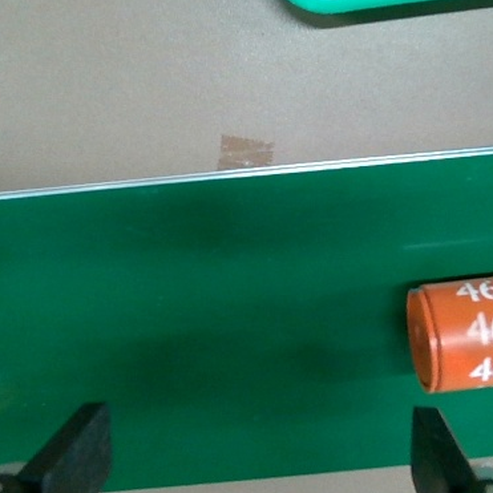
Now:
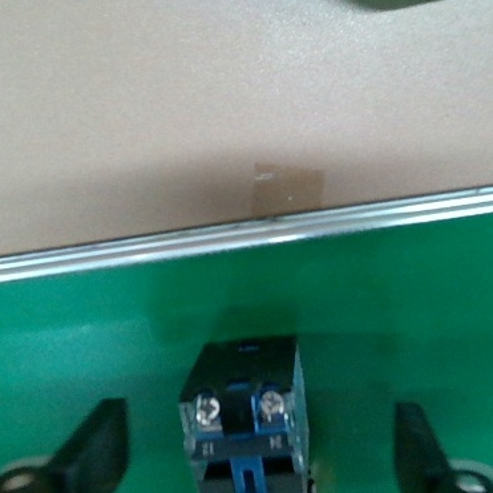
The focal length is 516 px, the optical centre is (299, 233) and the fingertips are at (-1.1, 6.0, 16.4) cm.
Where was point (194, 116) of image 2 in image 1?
[178, 96]
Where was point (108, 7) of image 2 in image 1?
[117, 11]
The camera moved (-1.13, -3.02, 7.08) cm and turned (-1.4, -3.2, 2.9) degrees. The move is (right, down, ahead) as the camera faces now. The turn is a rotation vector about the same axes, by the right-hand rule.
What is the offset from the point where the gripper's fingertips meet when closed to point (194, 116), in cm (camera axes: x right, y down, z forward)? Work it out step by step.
Same point in image 1: (178, 96)
Lens distortion: small
Corrected for the turn = (178, 96) rotated by (1.4, 3.2, -2.9) degrees = (200, 90)
Parallax in y = 90 - 116 = -26 px
Pixels from centre = 90 - 233 = -143 px
Depth = (focal length × move down - pixels from centre × move ahead) / parallax = (516 × (-3.02) - (-143) × 7.08) / (-26) = (-1558.32 - (-1012.44)) / (-26) = -545.88 / (-26) = 21.0 cm
Right of the camera = (x - centre x) × depth / focal length = (194 - 299) × 21.0 / 516 = -4.3 cm
Down from the camera = (y - centre y) × depth / focal length = (116 - 233) × 21.0 / 516 = -4.8 cm
From the fingertips = (right, down, depth) - fingertips = (-4.3, -4.8, 21.0) - (-1.1, 6.0, 16.4) = (-3.2, -10.8, 4.6) cm
Between the fingers? no
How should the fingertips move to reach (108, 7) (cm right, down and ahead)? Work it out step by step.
Same point in image 1: (117, 11)
Lens distortion: small
Corrected for the turn = (117, 11) rotated by (1.4, 3.2, -2.9) degrees = (136, 9)
Parallax in x = 136 - 108 = 28 px
Pixels from centre = 136 - 299 = -163 px
Depth = (focal length × move right - pixels from centre × move ahead) / parallax = (516 × (-1.13) - (-163) × 7.08) / 28 = (-583.08 - (-1154.04)) / 28 = 570.96 / 28 = 20.4 cm
Right of the camera ≈ -7.7 cm
Down from the camera ≈ -9.1 cm
From the fingertips = (right, down, depth) - fingertips = (-7.7, -9.1, 20.4) - (-1.1, 6.0, 16.4) = (-6.6, -15.1, 4.0) cm
Between the fingers? no
